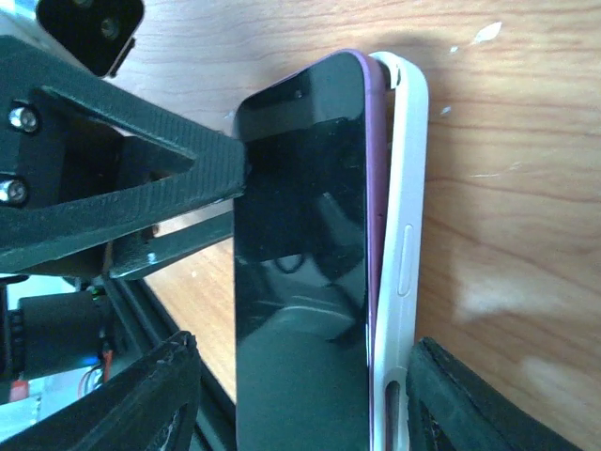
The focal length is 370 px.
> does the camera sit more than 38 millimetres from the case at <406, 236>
yes
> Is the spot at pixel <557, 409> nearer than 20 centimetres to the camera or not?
yes
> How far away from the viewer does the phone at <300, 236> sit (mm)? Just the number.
112
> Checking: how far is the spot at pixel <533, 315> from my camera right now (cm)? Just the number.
8.7
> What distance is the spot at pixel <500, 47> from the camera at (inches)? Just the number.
3.6
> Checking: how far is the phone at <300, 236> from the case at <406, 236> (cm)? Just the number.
3.3
